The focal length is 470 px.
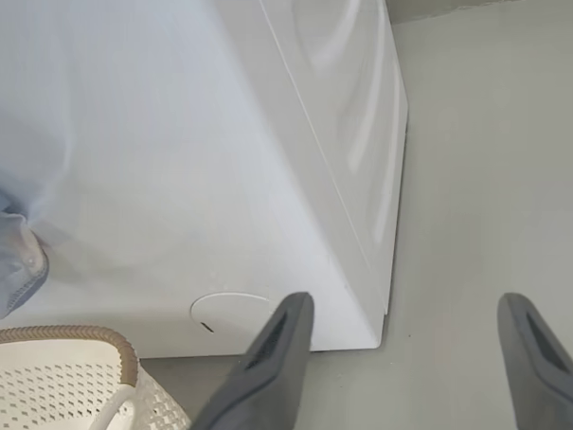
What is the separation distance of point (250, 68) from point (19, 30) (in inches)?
4.68

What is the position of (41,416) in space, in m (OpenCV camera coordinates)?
(-0.251, 0.210, 0.535)

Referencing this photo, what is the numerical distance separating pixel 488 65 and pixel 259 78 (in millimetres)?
556

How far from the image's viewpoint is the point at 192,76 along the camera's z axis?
23.9cm

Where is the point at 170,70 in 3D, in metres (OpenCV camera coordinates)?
(-0.053, -0.069, 0.240)

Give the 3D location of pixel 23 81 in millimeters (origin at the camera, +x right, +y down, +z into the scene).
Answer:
(-142, -73, 292)

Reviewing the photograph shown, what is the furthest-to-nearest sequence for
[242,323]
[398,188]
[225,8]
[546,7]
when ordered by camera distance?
[546,7] → [398,188] → [242,323] → [225,8]

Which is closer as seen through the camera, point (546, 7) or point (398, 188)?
point (398, 188)

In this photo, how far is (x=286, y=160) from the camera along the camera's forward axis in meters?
0.273

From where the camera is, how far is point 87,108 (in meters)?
0.272

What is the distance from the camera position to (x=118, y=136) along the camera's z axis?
28.3 cm

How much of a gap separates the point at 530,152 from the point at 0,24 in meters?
0.508

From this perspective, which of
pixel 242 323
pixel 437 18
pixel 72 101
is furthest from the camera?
pixel 437 18

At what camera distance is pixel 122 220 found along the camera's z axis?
342 millimetres

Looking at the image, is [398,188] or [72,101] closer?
[72,101]

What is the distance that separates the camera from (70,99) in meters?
0.273

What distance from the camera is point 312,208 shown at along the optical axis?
0.985ft

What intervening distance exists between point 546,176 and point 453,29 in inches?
15.99

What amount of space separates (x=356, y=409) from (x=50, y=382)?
0.977 ft

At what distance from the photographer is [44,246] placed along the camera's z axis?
0.388 meters

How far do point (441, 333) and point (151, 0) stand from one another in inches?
13.86

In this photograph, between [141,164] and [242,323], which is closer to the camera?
[141,164]

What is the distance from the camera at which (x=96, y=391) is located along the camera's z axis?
489mm
